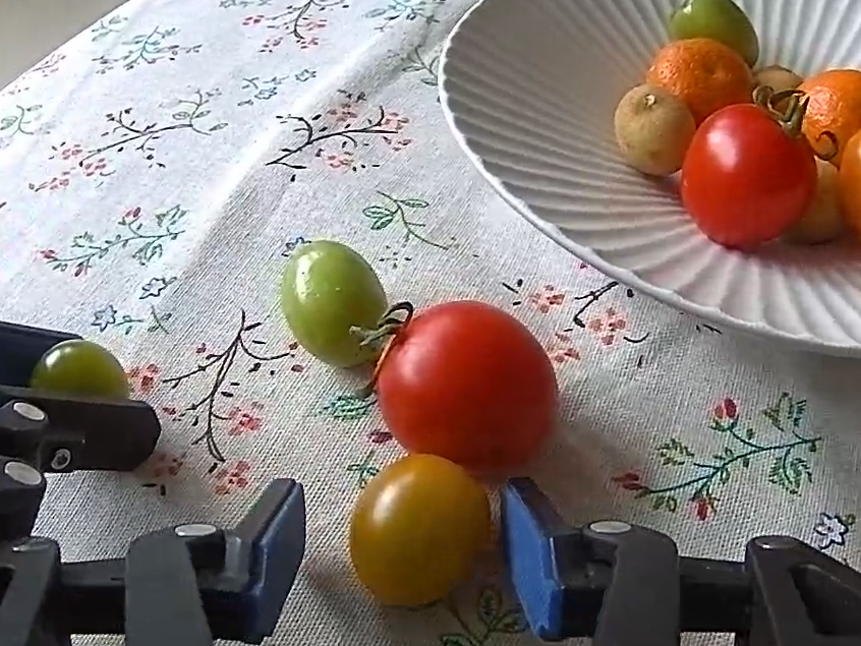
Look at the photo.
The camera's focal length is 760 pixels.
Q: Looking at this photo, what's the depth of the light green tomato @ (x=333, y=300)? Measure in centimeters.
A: Maybe 18.2 centimeters.
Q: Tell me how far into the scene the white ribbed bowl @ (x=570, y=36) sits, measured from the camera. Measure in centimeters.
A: The white ribbed bowl @ (x=570, y=36) sits about 24.1 centimeters away.
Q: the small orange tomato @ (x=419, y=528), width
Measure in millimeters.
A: My estimate is 30 millimeters.
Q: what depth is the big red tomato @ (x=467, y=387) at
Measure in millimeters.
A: The depth is 152 millimeters.
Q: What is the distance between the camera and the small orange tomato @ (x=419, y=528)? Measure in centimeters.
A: Approximately 13.9 centimeters.
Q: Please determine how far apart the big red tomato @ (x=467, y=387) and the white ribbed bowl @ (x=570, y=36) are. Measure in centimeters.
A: About 14.8 centimeters, straight-line.
